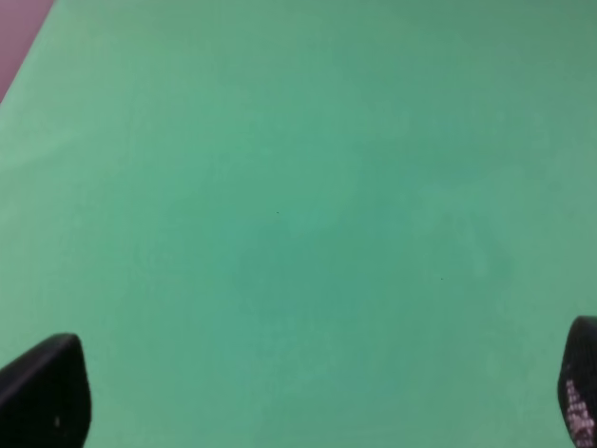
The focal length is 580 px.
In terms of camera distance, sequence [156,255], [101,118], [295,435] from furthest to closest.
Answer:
1. [101,118]
2. [156,255]
3. [295,435]

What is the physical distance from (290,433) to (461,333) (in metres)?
0.125

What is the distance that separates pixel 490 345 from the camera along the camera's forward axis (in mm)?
369

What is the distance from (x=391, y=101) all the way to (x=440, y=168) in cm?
7.4

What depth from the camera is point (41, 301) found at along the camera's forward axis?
36.4cm

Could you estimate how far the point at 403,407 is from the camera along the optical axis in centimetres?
34.6

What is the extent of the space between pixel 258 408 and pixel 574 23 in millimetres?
446

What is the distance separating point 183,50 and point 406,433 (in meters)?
0.342

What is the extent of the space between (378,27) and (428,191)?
176 millimetres

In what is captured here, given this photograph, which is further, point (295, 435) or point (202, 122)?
point (202, 122)

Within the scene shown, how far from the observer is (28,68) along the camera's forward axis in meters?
0.462

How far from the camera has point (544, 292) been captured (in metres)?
0.391

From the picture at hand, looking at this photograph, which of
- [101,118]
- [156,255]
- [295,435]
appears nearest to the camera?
[295,435]

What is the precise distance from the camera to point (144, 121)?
1.455 feet

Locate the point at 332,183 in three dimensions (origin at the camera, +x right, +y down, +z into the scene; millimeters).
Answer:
(25, -30, 425)

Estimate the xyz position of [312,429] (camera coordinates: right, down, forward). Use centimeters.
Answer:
(0.8, 11.8, 33.6)

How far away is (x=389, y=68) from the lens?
48.9 cm

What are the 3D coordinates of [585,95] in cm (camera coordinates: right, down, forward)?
(23.9, -10.7, 48.7)

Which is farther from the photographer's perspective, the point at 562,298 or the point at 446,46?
the point at 446,46

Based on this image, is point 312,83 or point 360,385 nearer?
point 360,385

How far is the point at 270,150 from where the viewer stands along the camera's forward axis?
17.20 inches

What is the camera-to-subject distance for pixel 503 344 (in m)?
0.370

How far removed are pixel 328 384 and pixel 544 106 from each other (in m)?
0.295
